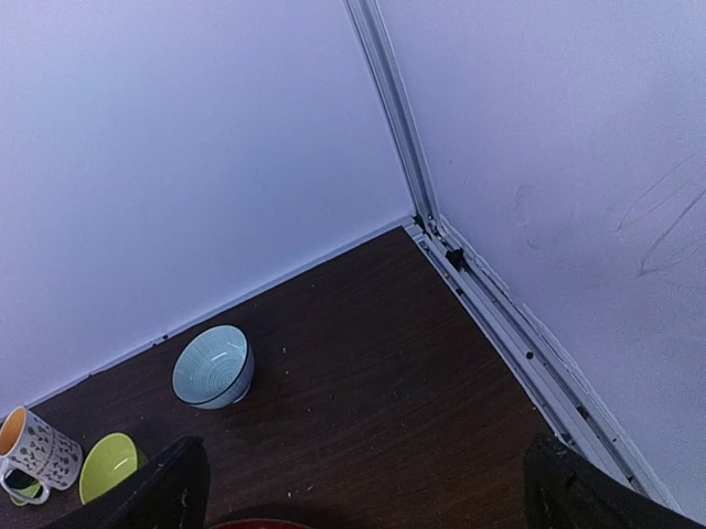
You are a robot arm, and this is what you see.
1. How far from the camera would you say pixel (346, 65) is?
I'd say 44.6 centimetres.
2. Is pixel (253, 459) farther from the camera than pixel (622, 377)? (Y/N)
Y.
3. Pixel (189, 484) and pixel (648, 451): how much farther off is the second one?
14.0 centimetres behind.
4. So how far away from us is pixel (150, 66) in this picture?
It's about 37.2 centimetres away.
